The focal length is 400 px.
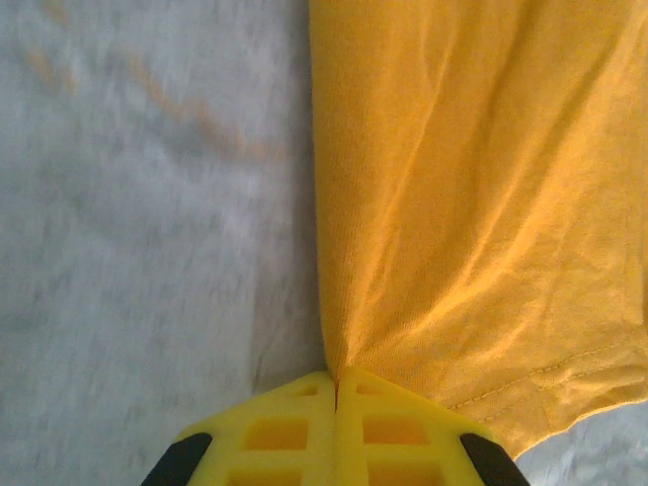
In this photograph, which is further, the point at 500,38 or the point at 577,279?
the point at 577,279

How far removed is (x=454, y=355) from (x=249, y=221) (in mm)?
63

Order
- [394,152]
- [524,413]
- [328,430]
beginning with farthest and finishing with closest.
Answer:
[524,413], [394,152], [328,430]

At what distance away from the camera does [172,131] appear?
7.3 cm

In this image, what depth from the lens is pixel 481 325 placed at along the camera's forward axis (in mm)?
106

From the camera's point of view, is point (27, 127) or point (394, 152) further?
point (394, 152)

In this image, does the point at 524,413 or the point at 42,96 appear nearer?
the point at 42,96

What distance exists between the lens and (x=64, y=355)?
71 mm

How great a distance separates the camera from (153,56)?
0.069m

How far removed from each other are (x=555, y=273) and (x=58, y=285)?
0.124 metres

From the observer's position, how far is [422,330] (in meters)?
0.099

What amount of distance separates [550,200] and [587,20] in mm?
49

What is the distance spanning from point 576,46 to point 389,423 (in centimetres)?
10.8

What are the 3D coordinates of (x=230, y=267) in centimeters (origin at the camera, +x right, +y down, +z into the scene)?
(-2.0, 0.5, 8.1)

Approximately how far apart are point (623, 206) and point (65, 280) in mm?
150

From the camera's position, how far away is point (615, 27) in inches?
4.29

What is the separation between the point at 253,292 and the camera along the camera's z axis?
8.4 centimetres

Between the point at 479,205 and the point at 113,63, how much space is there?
0.273ft

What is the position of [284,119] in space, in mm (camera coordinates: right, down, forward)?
(-9, -25, 80)

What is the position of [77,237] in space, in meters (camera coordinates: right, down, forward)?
(-0.044, -0.001, 0.069)

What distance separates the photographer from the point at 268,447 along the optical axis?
6.8cm

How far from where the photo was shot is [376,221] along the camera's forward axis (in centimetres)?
8.7

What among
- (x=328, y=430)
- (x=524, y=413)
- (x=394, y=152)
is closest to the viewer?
(x=328, y=430)
